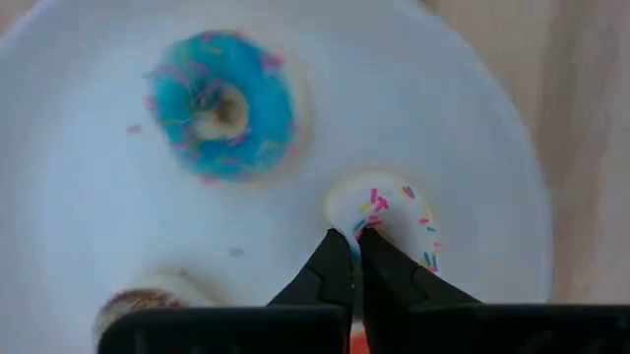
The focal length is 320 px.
From the lens, the blue mini donut at (225,106) is about 4 inches away.
From the viewpoint of this photo, the pink-white mini donut at (395,213) is 4 inches away.
Along the camera's viewing axis, the spot at pixel (463,97) is 4 inches out.
The image puts the spot at pixel (67,58) at a depth of 4 inches.
The z-distance from the camera to the spot at pixel (453,126) is 4 inches.
From the look of it, the spot at pixel (403,37) is 4 inches from the camera.
The spot at pixel (410,217) appears at a camera distance of 4 inches.
The camera's distance to the spot at pixel (361,175) comes out to 4 inches.
